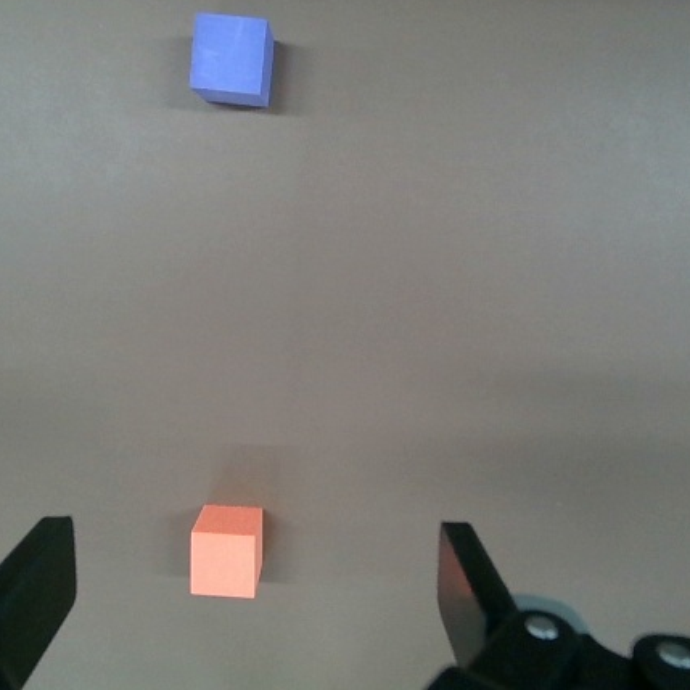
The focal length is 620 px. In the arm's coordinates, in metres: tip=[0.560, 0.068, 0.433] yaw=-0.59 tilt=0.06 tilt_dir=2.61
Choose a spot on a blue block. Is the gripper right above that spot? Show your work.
Blue block: at (232, 45)
Where the gripper would land: (313, 315)
Offset right in the image: about -0.062 m
Offset up in the image: about 0.231 m
Image right, in the arm's axes = (cos(yaw), sin(yaw)) = (cos(-0.59), sin(-0.59)) = (0.831, -0.556)
Image up, in the arm's axes = (-sin(yaw), cos(yaw)) = (0.556, 0.831)
Move = offset right * image right + offset up * image up = -0.062 * (0.831, -0.556) + 0.231 * (0.556, 0.831) = (0.077, 0.226) m
Goal = tip + move = (0.560, 0.068) + (0.077, 0.226) = (0.637, 0.294) m
Length of the move = sqrt(0.077^2 + 0.226^2) = 0.239 m
Lined up (within 0.02 m)? 0.239 >= 0.02, so no
